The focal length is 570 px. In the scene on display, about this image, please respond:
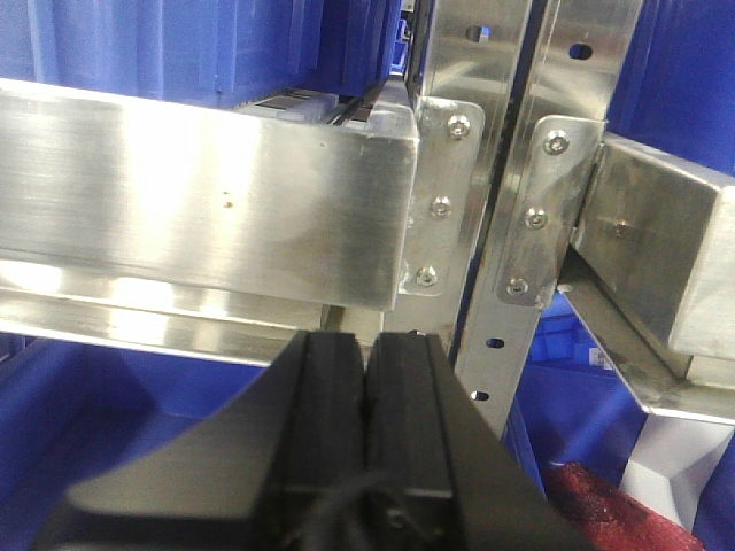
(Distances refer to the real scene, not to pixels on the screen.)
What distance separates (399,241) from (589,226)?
0.172 metres

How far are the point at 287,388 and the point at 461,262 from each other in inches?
10.93

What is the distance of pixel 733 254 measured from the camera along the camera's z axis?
21.7 centimetres

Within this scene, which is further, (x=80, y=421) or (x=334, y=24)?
(x=80, y=421)

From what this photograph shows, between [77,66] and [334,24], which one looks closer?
[77,66]

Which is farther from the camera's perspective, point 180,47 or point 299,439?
point 180,47

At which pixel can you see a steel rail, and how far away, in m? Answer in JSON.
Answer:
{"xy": [194, 194], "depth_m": 0.205}

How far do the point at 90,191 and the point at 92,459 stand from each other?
698 mm

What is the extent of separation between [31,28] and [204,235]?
9.5 centimetres

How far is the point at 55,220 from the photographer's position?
0.211 m

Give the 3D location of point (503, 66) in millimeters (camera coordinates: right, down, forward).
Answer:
(80, -99, 307)

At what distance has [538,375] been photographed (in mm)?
857

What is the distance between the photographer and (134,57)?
0.222 metres

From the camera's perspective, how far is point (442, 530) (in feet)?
0.230

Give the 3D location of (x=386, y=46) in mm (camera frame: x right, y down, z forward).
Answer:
(44, -280, 780)

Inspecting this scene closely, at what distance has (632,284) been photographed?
0.906ft

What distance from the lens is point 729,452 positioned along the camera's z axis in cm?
82.6

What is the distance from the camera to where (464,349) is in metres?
0.394
